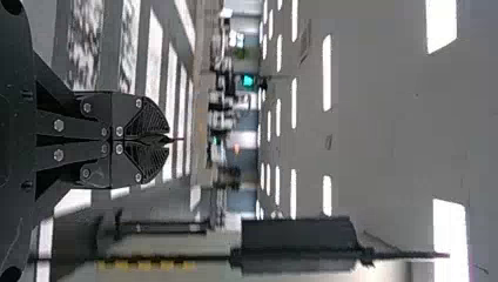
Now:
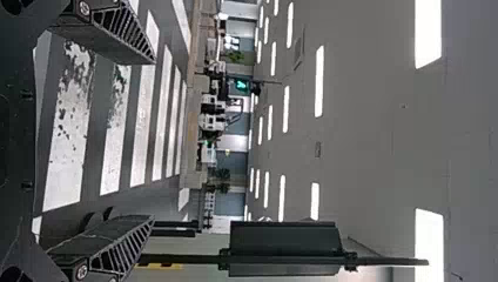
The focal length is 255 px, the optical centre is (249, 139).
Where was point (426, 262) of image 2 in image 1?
[447, 255]
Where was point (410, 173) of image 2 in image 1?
[426, 163]
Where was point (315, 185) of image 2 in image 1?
[327, 178]
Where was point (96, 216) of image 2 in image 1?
[108, 218]
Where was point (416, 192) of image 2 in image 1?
[433, 182]
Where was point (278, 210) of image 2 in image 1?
[291, 206]
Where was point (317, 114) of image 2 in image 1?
[326, 107]
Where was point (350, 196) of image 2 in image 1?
[364, 189]
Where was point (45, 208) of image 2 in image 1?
[56, 213]
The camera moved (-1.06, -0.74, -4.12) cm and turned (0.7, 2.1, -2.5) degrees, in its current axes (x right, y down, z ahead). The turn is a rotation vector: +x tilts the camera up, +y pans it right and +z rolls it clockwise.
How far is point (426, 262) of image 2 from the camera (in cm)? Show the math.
Match in image 1: (447, 255)
Lens distortion: small
Without the rotation = (447, 255) rotated by (-0.7, -2.1, 2.5) degrees = (428, 264)
Parallax in x = 428 - 426 = 2 px, too small to triangulate
Depth by eye: about 156.9 cm
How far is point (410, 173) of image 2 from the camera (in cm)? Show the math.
Match in image 1: (426, 163)
Lens distortion: small
Without the rotation = (426, 163) rotated by (-0.7, -2.1, 2.5) degrees = (411, 173)
Parallax in x = 411 - 410 = 1 px, too small to triangulate
Depth by eye: about 218.7 cm
